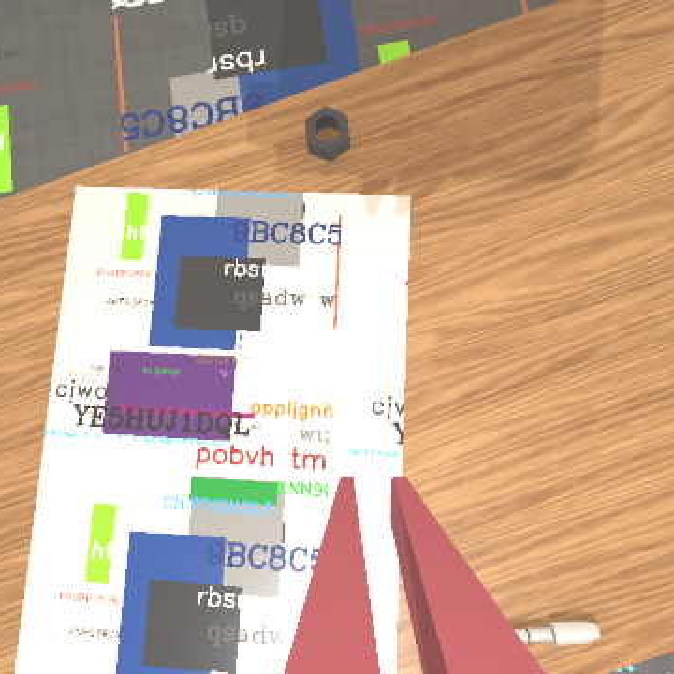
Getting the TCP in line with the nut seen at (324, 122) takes 8 millimetres left and 110 millimetres up.
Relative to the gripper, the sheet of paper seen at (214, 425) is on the left.
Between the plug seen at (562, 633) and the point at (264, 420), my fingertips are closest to the point at (264, 420).
